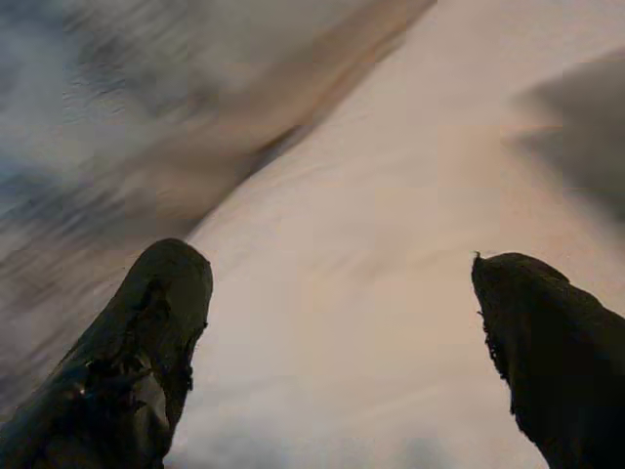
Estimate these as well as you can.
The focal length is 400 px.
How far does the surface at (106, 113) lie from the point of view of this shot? Roughly 29.7 centimetres.
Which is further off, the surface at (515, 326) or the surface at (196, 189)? The surface at (196, 189).
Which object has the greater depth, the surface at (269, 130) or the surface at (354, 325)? I'd go with the surface at (269, 130).
